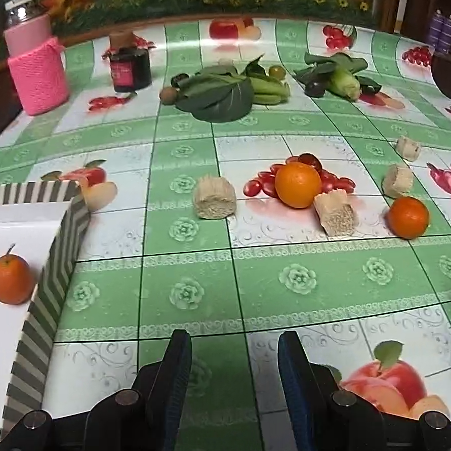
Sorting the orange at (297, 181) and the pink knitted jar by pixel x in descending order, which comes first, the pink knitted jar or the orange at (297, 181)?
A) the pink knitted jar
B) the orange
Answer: B
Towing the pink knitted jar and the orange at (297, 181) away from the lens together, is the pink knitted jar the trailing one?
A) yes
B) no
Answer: B
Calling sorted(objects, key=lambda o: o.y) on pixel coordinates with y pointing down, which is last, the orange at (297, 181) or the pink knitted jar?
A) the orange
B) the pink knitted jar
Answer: A
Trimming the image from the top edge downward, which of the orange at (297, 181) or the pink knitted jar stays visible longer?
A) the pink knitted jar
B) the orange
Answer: B
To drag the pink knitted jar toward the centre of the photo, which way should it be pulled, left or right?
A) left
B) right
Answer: B
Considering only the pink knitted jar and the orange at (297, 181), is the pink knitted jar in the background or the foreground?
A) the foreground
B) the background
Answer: B
